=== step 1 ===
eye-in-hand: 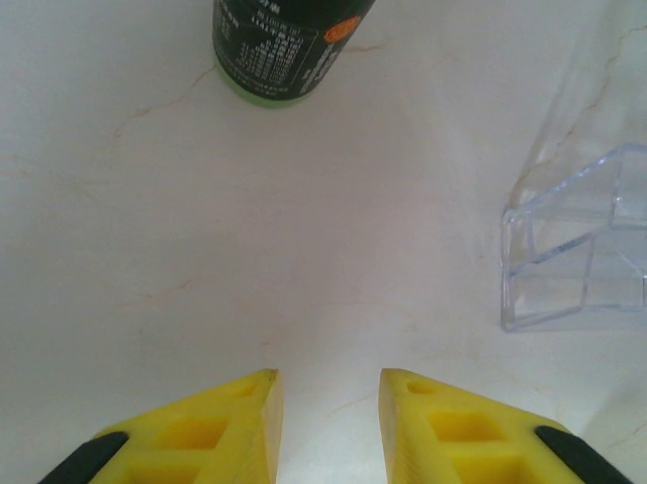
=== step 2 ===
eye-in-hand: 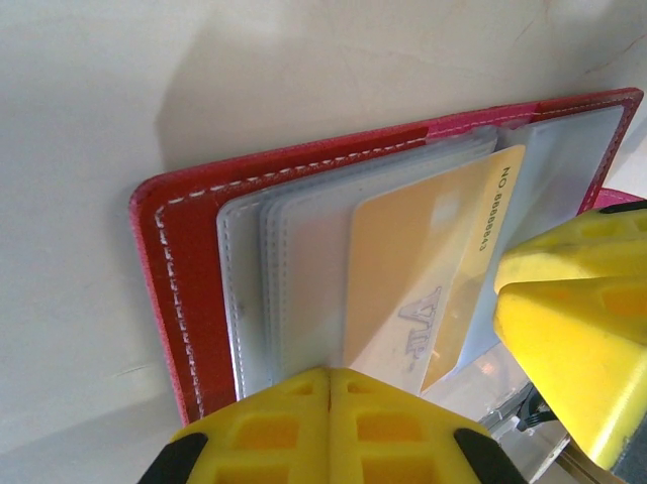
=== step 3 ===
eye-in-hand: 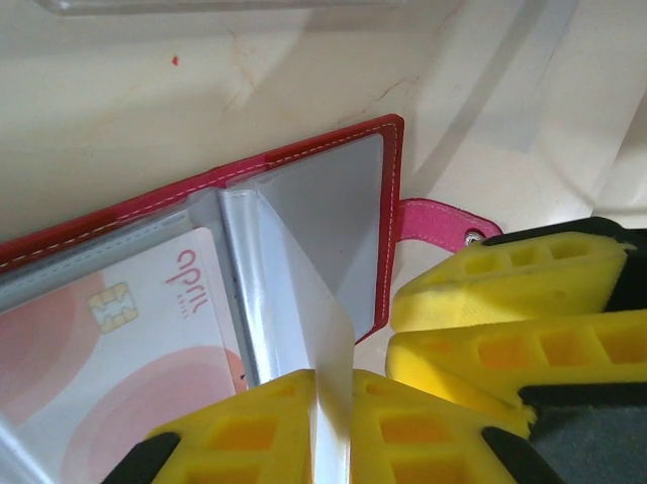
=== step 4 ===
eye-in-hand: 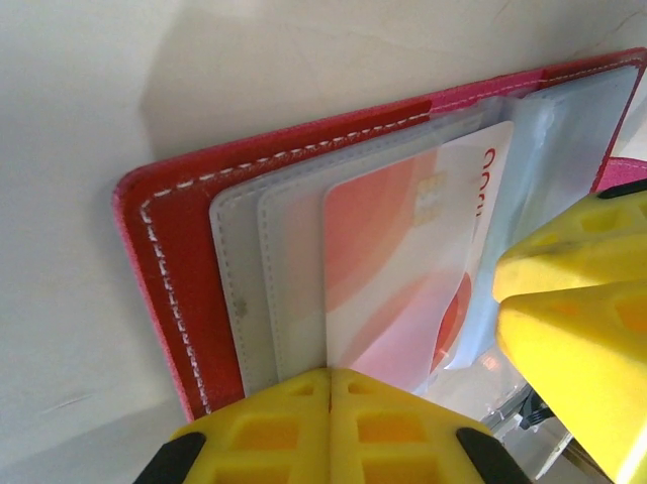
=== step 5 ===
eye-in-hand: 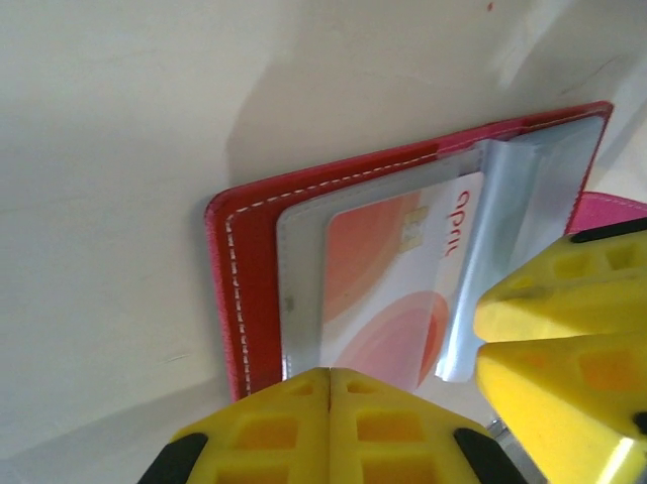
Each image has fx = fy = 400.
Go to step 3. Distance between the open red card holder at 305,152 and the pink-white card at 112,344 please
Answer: 7.4 centimetres.
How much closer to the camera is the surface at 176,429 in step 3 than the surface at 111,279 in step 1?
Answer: 8.8 centimetres.
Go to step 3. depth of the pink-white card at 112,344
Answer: 9.5 centimetres.
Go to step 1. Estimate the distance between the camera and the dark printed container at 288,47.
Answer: 12.2 centimetres.
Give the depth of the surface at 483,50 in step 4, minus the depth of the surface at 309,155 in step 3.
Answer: -3.9 centimetres.
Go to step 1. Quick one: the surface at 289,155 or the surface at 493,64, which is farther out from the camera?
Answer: The surface at 493,64.
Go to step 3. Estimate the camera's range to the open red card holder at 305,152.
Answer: 12.0 centimetres.
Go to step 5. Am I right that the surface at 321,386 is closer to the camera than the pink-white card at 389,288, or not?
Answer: Yes.
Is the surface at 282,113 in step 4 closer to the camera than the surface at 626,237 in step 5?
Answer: Yes.
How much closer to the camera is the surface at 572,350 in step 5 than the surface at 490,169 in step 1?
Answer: 11.8 centimetres.
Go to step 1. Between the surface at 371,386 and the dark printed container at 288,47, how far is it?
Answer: 14.5 centimetres.
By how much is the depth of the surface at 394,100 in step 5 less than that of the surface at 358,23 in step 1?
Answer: 3.4 centimetres.
